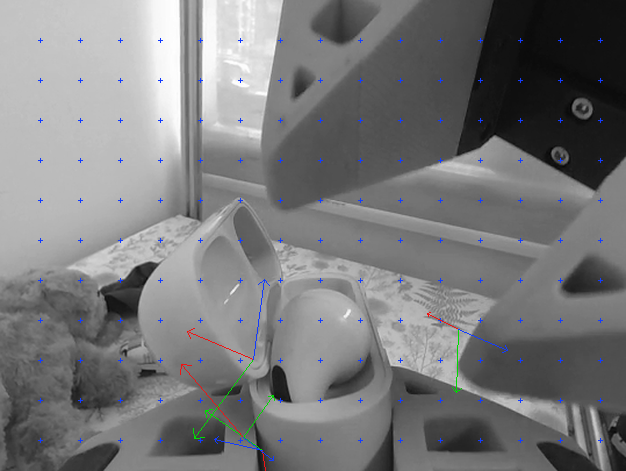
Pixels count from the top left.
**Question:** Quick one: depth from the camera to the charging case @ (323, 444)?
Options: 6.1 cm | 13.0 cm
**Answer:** 6.1 cm

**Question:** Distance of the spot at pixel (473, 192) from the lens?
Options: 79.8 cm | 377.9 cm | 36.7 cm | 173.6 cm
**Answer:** 79.8 cm

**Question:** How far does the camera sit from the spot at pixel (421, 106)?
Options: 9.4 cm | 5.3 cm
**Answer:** 9.4 cm

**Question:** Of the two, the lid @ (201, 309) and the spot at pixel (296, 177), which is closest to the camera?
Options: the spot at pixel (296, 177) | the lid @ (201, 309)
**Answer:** the lid @ (201, 309)

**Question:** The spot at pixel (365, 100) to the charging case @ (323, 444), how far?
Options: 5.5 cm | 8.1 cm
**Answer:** 5.5 cm

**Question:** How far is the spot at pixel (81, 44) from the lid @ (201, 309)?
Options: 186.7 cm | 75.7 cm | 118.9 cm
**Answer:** 75.7 cm

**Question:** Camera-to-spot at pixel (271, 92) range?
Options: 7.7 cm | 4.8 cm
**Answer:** 7.7 cm

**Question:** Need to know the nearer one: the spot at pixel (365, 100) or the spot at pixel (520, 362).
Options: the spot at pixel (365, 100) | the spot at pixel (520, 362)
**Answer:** the spot at pixel (520, 362)

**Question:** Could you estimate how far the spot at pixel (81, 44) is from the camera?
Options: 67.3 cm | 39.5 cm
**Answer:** 67.3 cm

